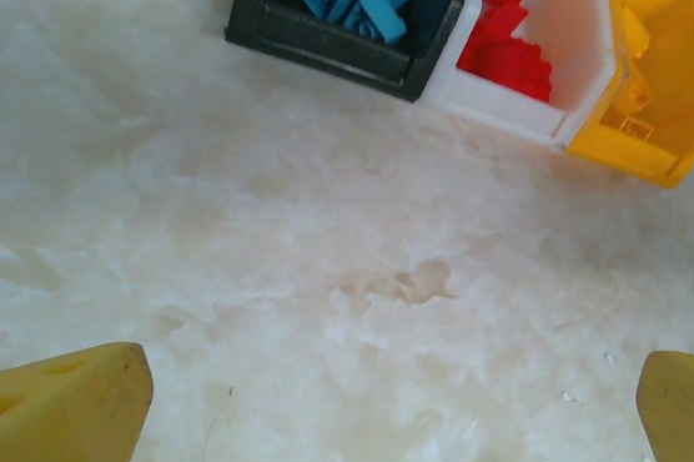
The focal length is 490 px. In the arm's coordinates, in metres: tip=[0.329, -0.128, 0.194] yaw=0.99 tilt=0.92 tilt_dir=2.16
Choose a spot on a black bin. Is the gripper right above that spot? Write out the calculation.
Black bin: pixel (343, 39)
Where the gripper would land: (226, 376)
Error right in the image ≈ 0.033 m
Error up in the image ≈ 0.182 m
Image right, in the arm's axes = (cos(yaw), sin(yaw)) = (cos(0.99), sin(0.99)) = (0.549, 0.836)
Image up, in the arm's axes = (-sin(yaw), cos(yaw)) = (-0.836, 0.549)
Move = error right * image right + error up * image up = 0.033 * (0.549, 0.836) + 0.182 * (-0.836, 0.549) = (-0.134, 0.128) m
New position = tip + move = (0.329, -0.128) + (-0.134, 0.128) = (0.195, 0.000) m
Length of the move = sqrt((-0.134)^2 + 0.128^2) = 0.185 m
Lined up (within 0.02 m)? 0.185 >= 0.02, so no
